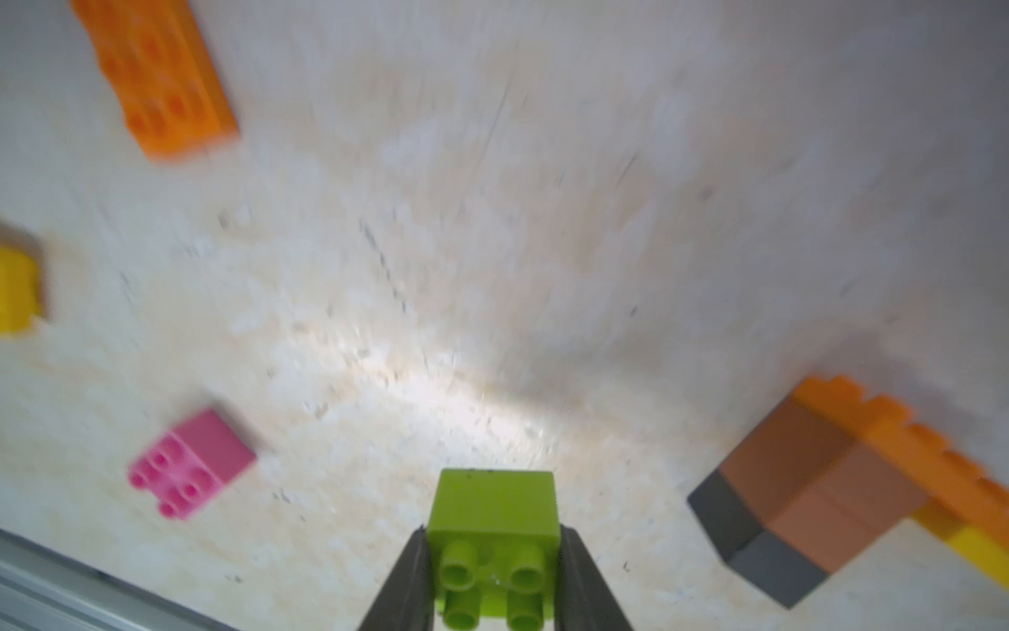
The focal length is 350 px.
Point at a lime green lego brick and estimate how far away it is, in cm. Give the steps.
Location: (495, 524)
Opposite edges: (431, 548), (558, 551)
Size in pixels = √((558 - 431)² + (551 - 548)²) = 127 px
Physical size ≈ 2.9 cm
Distance = focal length · physical size / size in pixels = 350 · 2.9 / 127 = 8.0 cm
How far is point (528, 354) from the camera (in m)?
0.139
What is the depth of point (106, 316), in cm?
15.1
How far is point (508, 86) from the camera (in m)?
0.116
